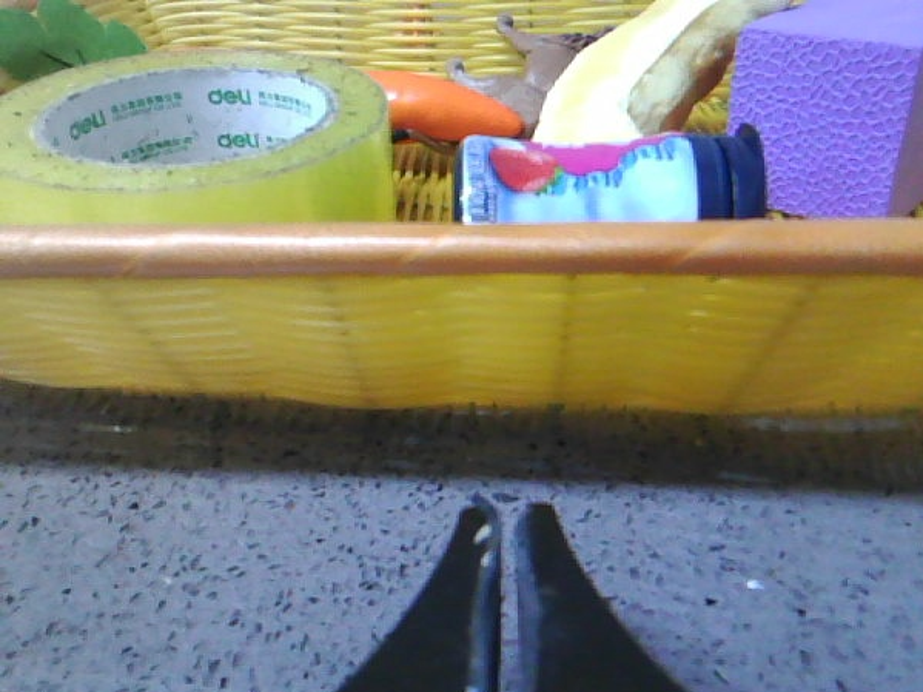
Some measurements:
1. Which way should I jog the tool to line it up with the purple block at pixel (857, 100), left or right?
That's right.
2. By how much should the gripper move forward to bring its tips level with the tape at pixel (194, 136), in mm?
Around 173 mm to go.
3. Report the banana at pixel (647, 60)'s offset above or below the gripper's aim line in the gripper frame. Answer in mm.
The gripper's vertical error to the banana at pixel (647, 60), expressed in its own frame, is 74 mm up.
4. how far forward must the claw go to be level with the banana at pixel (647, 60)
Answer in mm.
194 mm ahead.
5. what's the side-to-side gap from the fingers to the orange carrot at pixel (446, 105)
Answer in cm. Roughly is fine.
It comes to 2 cm to the left.
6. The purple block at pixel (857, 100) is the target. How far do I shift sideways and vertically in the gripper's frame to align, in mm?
Move 113 mm to the right and 61 mm up.
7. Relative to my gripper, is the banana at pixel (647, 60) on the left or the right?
For the banana at pixel (647, 60), it's right.
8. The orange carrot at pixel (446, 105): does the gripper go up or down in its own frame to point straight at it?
Move up.
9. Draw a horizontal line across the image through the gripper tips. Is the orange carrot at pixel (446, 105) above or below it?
In the image, the orange carrot at pixel (446, 105) is above the gripper tips.
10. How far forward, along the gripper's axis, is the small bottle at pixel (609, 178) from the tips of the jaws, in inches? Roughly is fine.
4 in more.
